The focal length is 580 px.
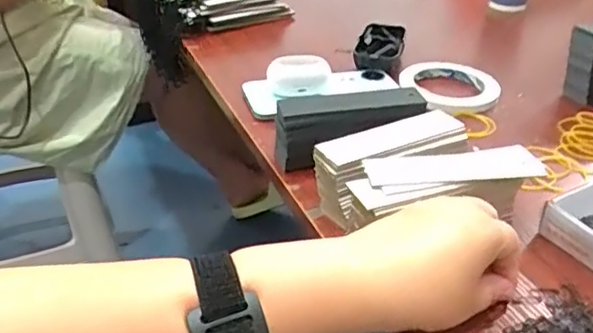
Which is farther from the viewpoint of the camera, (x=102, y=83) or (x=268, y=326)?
(x=102, y=83)

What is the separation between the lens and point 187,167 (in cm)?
183.7

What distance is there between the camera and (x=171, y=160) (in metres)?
1.825

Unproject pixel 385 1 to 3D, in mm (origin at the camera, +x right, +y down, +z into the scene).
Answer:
(164, -304, 1070)

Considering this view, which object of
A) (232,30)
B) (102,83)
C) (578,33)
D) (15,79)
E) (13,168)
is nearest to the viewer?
(578,33)

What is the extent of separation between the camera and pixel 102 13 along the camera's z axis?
1.297 metres

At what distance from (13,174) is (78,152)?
48.0 cm

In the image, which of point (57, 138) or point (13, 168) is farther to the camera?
point (13, 168)

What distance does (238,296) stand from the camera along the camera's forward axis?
0.279 m

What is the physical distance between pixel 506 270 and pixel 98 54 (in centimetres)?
92.8

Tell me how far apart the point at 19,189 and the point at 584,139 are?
1461 millimetres

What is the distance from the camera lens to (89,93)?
111.6 centimetres

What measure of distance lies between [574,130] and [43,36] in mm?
879

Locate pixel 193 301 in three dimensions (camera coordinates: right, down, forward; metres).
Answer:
(-0.049, 0.064, 0.277)

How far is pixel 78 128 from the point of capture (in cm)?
112.2

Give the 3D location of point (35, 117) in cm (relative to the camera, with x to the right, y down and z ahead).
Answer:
(-49.7, -9.3, 110.9)

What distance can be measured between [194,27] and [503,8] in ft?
1.611

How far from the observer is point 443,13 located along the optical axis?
1.085 meters

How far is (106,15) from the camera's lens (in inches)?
50.52

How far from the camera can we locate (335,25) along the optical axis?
1.023m

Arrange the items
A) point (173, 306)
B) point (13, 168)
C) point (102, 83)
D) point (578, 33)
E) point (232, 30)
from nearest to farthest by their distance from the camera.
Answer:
point (173, 306), point (578, 33), point (232, 30), point (102, 83), point (13, 168)

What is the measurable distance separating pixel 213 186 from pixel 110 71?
80.2 centimetres

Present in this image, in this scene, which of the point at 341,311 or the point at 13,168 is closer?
the point at 341,311
